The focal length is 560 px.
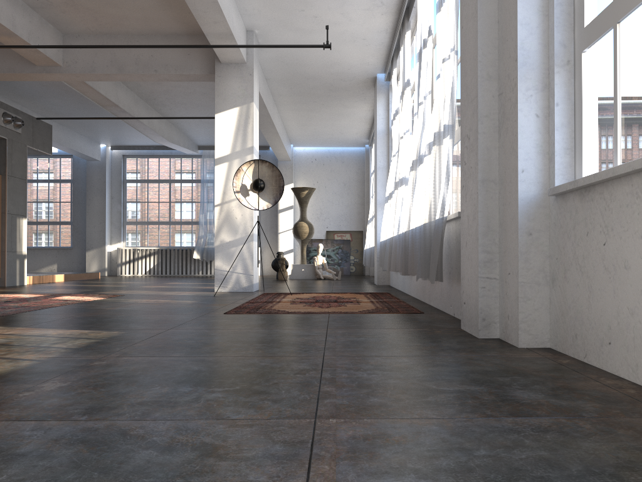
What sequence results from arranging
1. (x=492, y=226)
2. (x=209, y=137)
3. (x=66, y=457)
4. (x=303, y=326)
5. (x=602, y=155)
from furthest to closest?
1. (x=209, y=137)
2. (x=303, y=326)
3. (x=492, y=226)
4. (x=602, y=155)
5. (x=66, y=457)

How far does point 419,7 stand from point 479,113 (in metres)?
3.84

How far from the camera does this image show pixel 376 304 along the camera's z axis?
5.91m

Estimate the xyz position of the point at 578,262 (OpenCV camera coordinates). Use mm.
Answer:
(1134, 43, 2693)

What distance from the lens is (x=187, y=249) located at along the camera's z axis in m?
17.3

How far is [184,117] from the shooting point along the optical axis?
36.8 ft

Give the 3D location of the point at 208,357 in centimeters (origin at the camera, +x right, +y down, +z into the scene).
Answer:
(-68, 52, 276)

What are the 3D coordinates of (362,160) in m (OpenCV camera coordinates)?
(0.56, -2.90, 17.39)

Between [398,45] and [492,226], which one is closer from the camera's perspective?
[492,226]

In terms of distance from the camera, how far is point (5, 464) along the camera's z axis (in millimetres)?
1319

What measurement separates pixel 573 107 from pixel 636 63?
60 cm

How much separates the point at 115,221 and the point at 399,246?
13148mm

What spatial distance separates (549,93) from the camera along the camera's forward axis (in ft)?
10.0

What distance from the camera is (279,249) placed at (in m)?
16.9

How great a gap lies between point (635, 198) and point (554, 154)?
87 cm

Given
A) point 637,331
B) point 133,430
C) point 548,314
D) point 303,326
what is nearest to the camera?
point 133,430

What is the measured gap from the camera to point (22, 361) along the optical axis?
2653 mm

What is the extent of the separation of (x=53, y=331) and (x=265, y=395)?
8.14 ft

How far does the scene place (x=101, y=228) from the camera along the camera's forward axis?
55.4 ft

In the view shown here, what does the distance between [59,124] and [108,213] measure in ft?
11.4

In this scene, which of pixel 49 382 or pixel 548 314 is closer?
pixel 49 382

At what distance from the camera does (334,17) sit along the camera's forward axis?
8.01 m

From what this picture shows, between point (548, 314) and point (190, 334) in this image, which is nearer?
point (548, 314)
